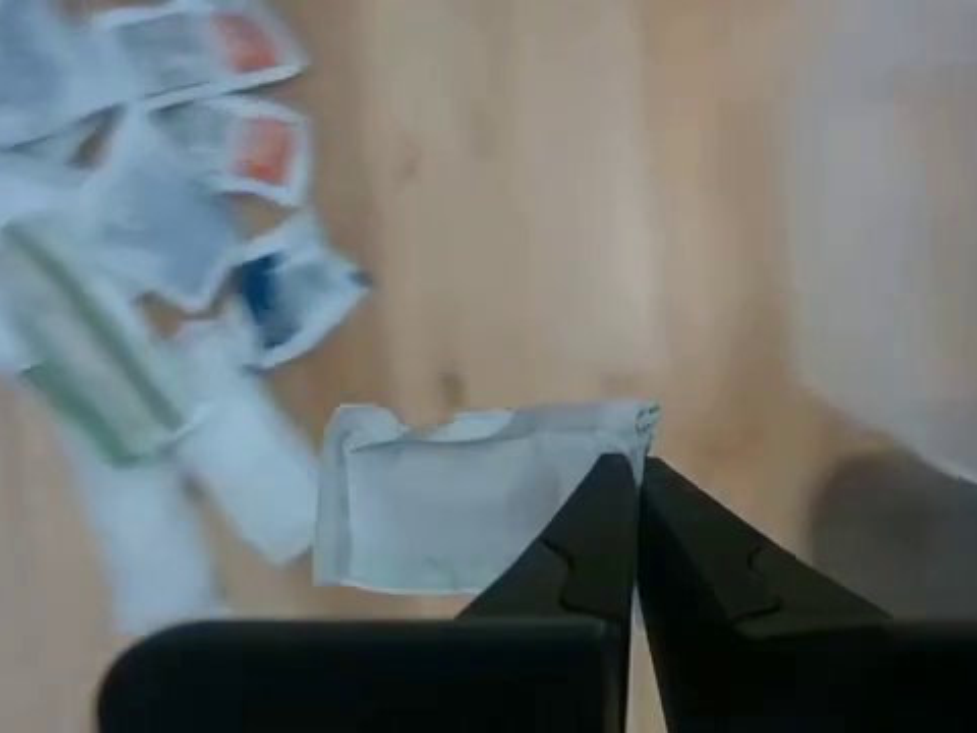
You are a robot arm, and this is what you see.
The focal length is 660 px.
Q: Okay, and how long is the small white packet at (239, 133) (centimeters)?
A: It comes to about 4.7 cm.
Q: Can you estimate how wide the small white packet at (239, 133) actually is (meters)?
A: Probably around 0.032 m.
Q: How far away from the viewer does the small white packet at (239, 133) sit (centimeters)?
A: Somewhere near 21.6 cm.
